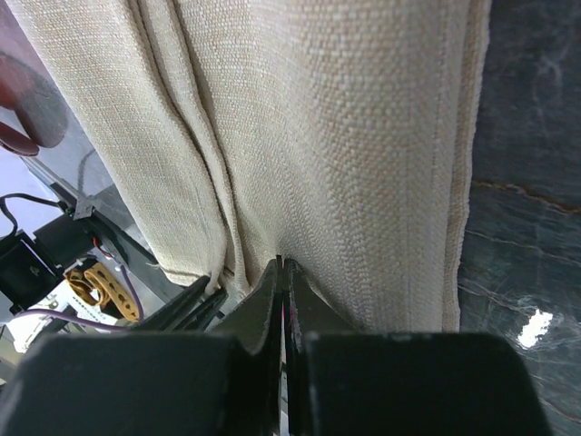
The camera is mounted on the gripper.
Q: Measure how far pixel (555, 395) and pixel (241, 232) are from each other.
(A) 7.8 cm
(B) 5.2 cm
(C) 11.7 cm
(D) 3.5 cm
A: (C)
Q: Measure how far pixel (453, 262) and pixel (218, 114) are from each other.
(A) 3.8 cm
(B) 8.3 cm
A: (B)
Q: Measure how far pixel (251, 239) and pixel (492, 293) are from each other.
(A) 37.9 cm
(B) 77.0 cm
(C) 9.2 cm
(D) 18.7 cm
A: (C)
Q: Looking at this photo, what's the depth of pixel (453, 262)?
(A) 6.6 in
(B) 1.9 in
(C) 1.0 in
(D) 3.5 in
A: (D)
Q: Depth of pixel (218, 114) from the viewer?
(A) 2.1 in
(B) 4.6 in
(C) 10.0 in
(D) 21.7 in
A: (B)
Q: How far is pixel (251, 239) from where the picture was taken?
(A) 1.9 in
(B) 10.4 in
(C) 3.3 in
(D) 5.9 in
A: (D)
